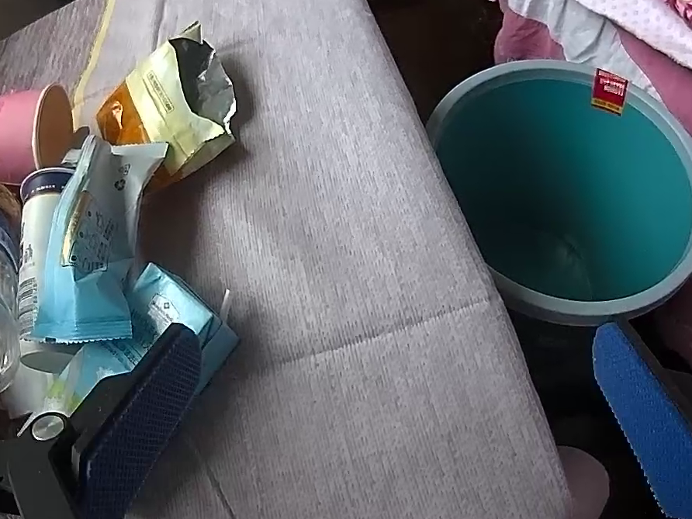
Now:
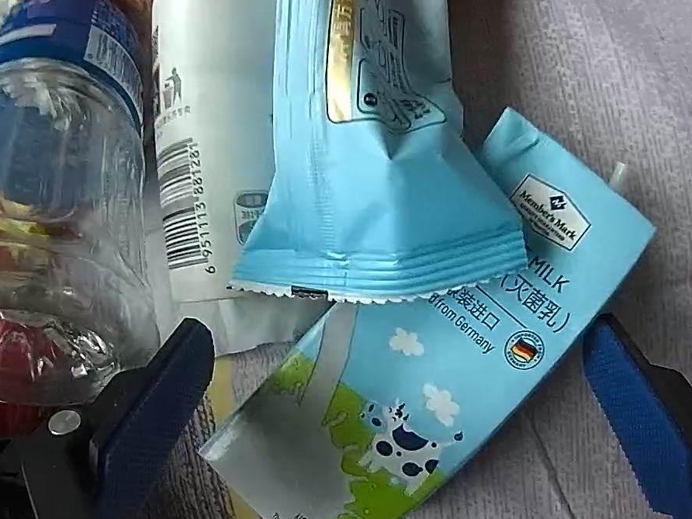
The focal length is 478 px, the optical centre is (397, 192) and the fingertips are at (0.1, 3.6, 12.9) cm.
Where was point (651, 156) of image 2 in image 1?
[263, 287]
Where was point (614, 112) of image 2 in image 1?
[243, 264]
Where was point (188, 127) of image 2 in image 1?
[33, 272]
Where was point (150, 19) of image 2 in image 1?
[20, 218]
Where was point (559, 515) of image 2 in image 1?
[224, 514]
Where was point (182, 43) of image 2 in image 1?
[32, 232]
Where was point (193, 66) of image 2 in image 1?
[36, 244]
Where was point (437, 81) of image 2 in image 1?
[127, 257]
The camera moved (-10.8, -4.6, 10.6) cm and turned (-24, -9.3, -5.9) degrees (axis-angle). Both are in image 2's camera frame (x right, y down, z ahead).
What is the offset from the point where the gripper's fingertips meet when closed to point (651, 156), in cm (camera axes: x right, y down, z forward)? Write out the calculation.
Same point in image 1: (263, 287)
Lens distortion: too large to triangulate
Depth ≈ 13.6 cm
Right of the camera ≈ 8.1 cm
Down from the camera ≈ -1.2 cm
From the fingertips = (right, down, depth) − fingertips = (8.1, -1.2, 13.6) − (0.1, 3.6, 12.9) = (8.0, -4.8, 0.7) cm
Between the fingers? no
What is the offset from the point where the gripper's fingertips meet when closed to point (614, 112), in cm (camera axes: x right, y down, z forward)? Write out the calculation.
Same point in image 1: (243, 264)
Lens distortion: too large to triangulate
Depth ≈ 14.0 cm
Right of the camera ≈ 6.9 cm
Down from the camera ≈ -2.6 cm
From the fingertips = (right, down, depth) − fingertips = (6.9, -2.6, 14.0) − (0.1, 3.6, 12.9) = (6.8, -6.2, 1.1) cm
Between the fingers? no
